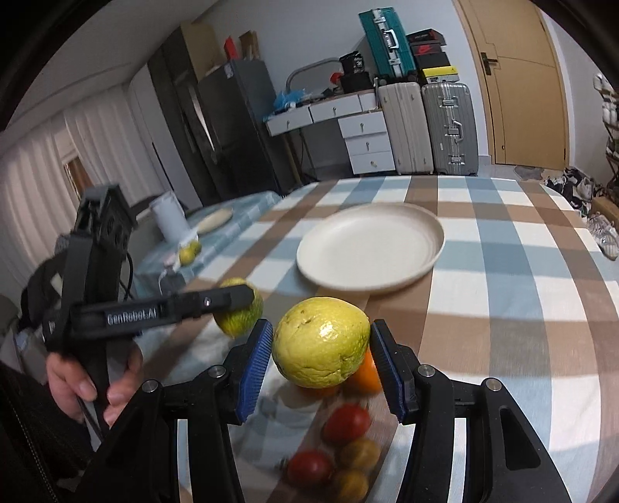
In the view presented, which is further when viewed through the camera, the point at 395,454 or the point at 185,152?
the point at 185,152

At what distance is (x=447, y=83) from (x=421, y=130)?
1.582ft

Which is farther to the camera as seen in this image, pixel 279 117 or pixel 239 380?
pixel 279 117

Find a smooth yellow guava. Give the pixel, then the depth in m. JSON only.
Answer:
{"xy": [321, 343], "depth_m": 0.111}

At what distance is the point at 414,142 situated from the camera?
5.333 ft

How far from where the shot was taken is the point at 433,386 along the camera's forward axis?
0.220ft

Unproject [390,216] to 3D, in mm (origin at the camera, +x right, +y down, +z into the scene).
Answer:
(117, -85, 380)

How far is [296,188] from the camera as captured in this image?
2.63 meters

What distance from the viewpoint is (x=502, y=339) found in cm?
16.8

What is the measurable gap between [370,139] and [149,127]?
3362 millimetres

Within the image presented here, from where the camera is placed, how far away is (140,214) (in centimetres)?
109.3

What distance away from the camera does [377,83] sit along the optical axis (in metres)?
1.47

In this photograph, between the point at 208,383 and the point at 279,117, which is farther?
the point at 279,117

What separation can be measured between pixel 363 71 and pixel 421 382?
2.19 metres

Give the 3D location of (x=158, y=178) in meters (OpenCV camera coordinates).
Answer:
(-2.609, -1.425, 2.949)

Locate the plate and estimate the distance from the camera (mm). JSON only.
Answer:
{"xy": [371, 248], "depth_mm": 338}

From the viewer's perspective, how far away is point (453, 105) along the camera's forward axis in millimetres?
1261

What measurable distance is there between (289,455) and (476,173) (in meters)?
2.08

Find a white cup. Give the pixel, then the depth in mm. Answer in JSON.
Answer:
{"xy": [168, 219], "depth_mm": 1001}

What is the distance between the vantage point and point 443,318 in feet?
0.70
